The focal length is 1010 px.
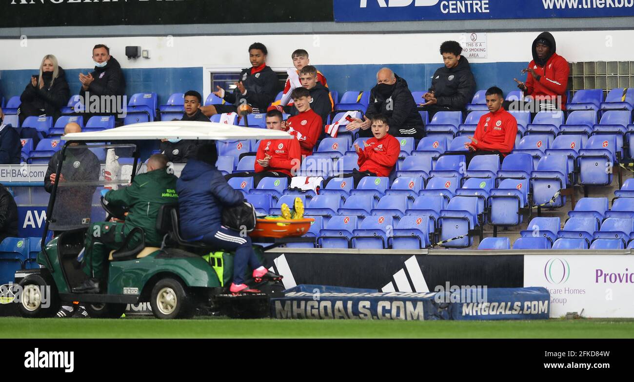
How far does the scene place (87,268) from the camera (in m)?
11.4

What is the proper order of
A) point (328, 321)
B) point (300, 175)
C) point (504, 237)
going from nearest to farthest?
point (328, 321) < point (504, 237) < point (300, 175)

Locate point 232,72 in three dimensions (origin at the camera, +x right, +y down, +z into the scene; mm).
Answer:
(-1600, -2259, 19203)

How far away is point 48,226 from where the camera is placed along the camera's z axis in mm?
11797

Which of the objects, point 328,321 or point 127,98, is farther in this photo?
point 127,98

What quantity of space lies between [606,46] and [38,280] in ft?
34.4

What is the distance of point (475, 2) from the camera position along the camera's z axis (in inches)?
692

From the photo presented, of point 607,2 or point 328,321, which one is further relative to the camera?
point 607,2

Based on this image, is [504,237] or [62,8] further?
[62,8]

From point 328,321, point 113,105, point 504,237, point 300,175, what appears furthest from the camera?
point 113,105

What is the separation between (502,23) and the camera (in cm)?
1764

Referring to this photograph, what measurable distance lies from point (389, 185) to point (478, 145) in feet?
4.97

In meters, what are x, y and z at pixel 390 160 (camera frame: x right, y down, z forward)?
(1.12, -0.47, 15.44)

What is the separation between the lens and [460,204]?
14180 mm

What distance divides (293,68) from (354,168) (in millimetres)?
3102

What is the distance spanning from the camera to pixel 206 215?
35.6 ft

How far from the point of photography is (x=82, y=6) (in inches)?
769

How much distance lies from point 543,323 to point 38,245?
7.39 meters

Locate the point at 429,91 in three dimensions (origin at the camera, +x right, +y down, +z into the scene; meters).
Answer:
(1.91, -1.68, 17.11)

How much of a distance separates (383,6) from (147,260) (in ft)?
28.5

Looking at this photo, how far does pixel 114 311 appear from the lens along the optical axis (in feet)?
39.6

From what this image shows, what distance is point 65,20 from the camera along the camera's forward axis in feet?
64.5
